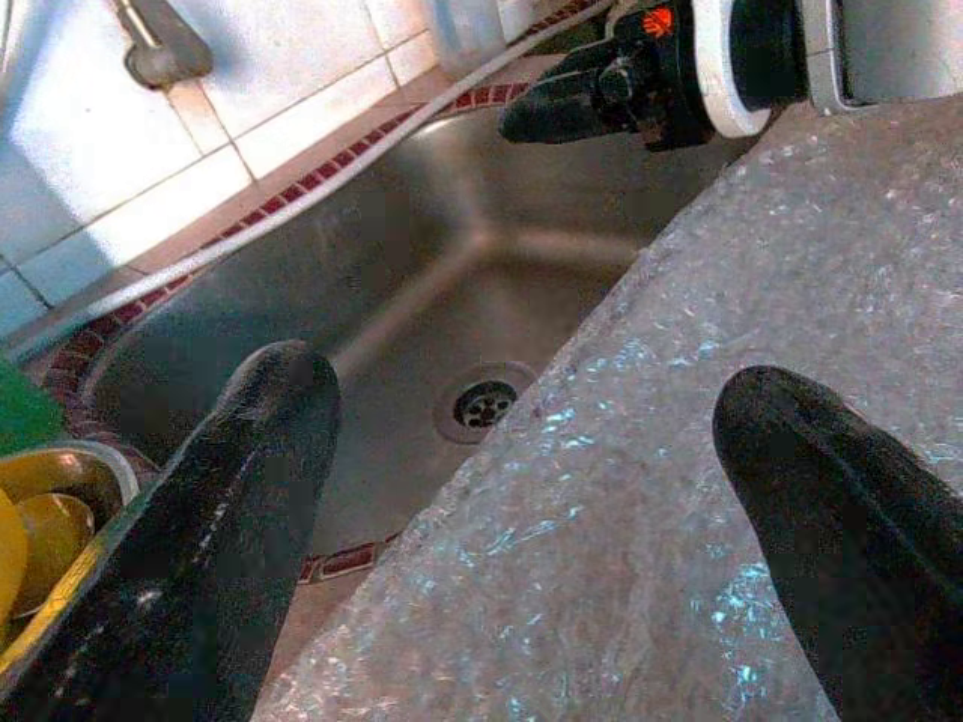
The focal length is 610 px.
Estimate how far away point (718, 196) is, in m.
0.242
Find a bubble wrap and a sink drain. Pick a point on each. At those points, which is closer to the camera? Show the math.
Bubble wrap: at (583, 578), depth ≈ 14.6 cm
Sink drain: at (483, 394), depth ≈ 48.4 cm
Depths: 14.6 < 48.4
Closer to the camera: bubble wrap
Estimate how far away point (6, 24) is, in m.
0.384
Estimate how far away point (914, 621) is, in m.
0.062
